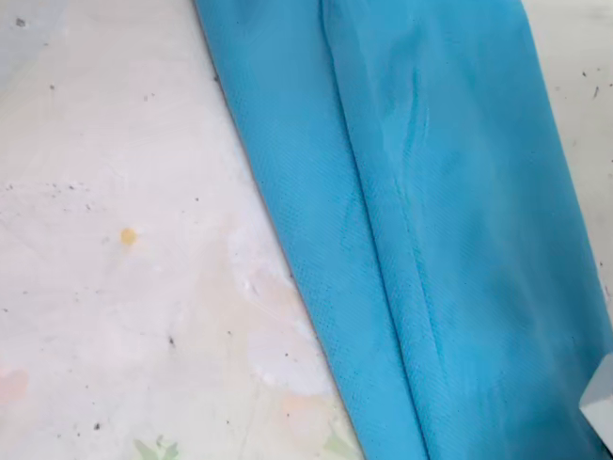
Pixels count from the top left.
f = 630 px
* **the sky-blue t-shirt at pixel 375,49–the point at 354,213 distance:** 70 mm
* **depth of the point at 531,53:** 338 mm
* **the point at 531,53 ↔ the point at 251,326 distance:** 210 mm
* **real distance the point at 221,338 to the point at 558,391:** 182 mm
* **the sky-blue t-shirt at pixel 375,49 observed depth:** 281 mm
